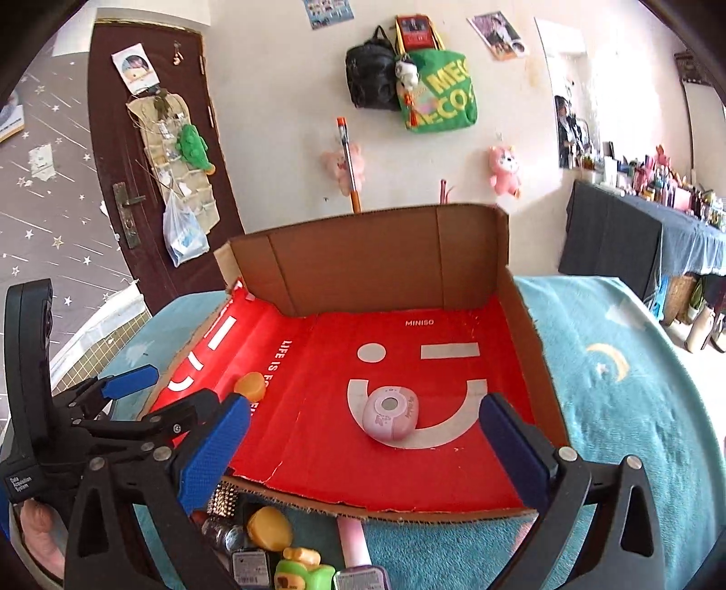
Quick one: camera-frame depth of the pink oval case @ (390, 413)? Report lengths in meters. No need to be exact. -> Maybe 0.21 m.
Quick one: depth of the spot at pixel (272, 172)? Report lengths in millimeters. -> Roughly 1251 mm.
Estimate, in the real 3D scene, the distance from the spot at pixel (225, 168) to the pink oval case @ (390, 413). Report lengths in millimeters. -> That's roughly 1568 mm.
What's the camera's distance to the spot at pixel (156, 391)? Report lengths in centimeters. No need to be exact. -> Roughly 23 cm.
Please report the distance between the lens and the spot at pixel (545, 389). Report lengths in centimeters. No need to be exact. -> 16 cm.
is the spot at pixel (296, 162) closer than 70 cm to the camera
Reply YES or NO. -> NO
